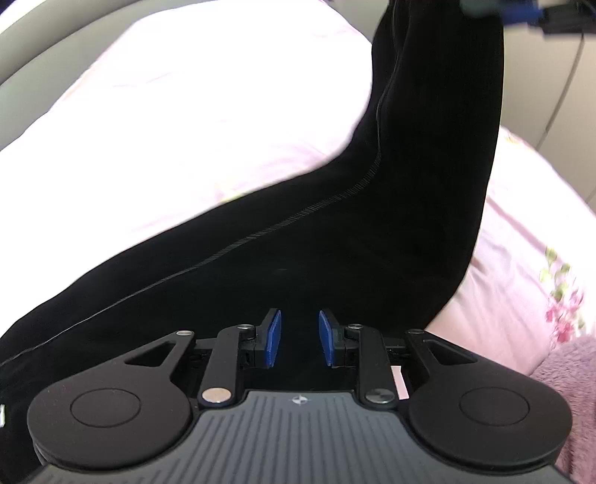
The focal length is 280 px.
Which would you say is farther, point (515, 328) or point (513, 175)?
point (513, 175)

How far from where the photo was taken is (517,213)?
0.27m

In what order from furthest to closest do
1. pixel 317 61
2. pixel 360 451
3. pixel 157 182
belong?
pixel 317 61 > pixel 157 182 > pixel 360 451

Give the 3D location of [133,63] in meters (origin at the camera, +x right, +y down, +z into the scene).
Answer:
(-0.481, -0.540, 0.568)

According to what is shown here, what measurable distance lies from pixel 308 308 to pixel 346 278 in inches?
1.77

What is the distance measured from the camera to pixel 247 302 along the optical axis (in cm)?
23.7

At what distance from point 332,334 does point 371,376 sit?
0.04 meters

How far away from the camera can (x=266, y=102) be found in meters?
0.44

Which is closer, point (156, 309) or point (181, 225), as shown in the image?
point (156, 309)

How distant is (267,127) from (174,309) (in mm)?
297

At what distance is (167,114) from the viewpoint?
1.430 feet

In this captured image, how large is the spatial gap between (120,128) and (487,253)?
2.047 ft

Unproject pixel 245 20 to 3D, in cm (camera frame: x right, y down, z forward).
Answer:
(-16.4, -70.5, 63.4)

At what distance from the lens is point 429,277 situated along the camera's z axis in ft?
0.78

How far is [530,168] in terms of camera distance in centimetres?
30.5

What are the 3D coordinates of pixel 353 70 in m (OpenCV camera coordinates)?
(0.117, -0.386, 0.506)

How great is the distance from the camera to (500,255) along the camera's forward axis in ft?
0.78

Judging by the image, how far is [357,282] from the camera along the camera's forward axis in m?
0.24

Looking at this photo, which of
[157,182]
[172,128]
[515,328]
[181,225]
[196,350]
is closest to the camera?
[196,350]

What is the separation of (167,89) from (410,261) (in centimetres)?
59.9

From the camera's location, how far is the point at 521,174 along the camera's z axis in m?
0.30

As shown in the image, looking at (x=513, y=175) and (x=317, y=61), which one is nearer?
(x=513, y=175)

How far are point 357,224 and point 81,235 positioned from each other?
1.172ft
